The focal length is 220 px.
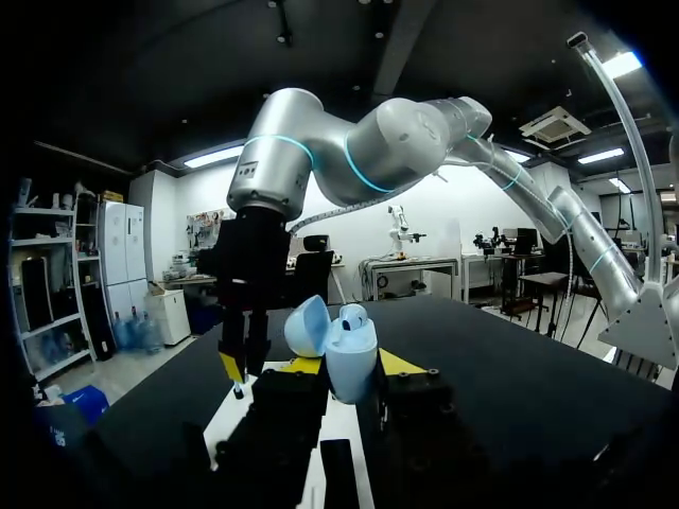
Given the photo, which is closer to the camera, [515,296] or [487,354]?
[487,354]

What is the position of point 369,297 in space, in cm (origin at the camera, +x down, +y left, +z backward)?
(35.8, -17.1, -261.8)

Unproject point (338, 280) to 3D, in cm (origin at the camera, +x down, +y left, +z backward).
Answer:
(18.4, 22.1, -305.7)

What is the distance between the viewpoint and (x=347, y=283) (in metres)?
3.06

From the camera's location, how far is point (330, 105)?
2527 millimetres

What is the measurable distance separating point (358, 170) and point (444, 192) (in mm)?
3373

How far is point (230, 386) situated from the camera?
24.5 centimetres

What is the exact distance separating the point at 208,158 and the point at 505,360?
3.66 metres

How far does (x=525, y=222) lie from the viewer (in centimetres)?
323.8

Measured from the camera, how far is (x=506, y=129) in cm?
265.8

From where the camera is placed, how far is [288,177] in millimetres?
220

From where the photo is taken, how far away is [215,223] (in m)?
2.93

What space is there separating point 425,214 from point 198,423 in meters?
3.34

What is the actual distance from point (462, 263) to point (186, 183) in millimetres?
4624

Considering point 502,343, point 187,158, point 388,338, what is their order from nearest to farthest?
point 502,343 → point 388,338 → point 187,158

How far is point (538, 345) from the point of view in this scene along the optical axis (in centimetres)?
26.6

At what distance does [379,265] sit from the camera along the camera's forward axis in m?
2.30

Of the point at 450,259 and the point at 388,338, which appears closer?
the point at 388,338

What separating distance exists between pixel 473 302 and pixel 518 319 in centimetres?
91.3

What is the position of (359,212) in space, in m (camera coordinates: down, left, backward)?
(-0.758, -0.055, -3.059)

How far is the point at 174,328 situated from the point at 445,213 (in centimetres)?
399.4

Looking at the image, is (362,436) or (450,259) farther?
(450,259)

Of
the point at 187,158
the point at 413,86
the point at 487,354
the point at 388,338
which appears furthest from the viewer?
the point at 187,158
